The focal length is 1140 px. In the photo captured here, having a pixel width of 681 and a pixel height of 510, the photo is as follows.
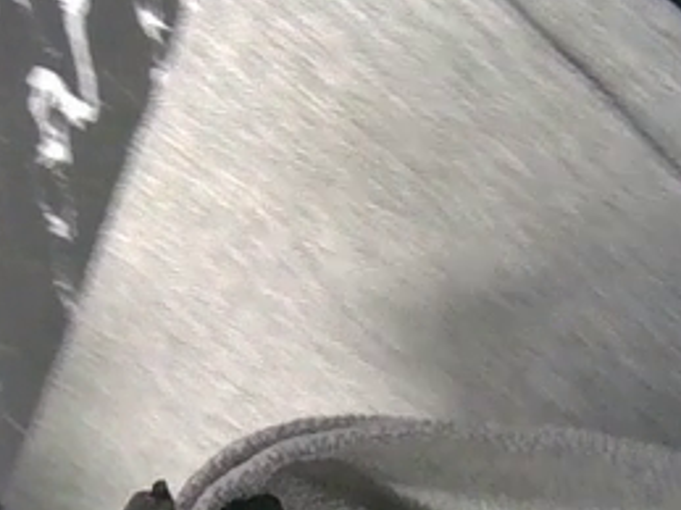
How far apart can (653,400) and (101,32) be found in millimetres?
124

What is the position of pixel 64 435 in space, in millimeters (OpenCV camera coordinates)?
(-73, 47, 293)

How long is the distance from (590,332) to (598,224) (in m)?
0.02

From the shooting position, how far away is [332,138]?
19.0 centimetres

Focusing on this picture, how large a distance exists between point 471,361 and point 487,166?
34 millimetres

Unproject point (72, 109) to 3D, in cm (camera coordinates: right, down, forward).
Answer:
(-5.6, -3.0, 23.6)

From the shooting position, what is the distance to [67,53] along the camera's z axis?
23.1cm

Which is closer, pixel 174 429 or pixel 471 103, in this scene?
pixel 471 103

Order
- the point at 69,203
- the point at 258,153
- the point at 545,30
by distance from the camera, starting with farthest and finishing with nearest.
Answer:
the point at 69,203 > the point at 258,153 > the point at 545,30

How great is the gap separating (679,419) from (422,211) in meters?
0.05

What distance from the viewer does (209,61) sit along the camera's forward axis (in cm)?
20.3

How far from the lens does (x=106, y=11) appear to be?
217 millimetres

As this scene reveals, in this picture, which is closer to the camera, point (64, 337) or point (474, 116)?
point (474, 116)

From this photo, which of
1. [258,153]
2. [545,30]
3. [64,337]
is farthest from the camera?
[64,337]

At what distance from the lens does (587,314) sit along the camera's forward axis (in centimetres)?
16.7

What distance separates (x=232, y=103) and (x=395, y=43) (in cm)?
3.9

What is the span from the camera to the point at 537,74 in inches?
6.29

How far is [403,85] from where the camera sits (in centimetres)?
17.6

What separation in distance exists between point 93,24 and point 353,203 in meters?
0.07

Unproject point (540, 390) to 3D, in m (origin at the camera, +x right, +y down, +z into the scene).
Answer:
(0.031, 0.021, 0.178)

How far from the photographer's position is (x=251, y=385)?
229 mm

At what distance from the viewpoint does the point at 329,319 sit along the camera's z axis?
0.21 meters
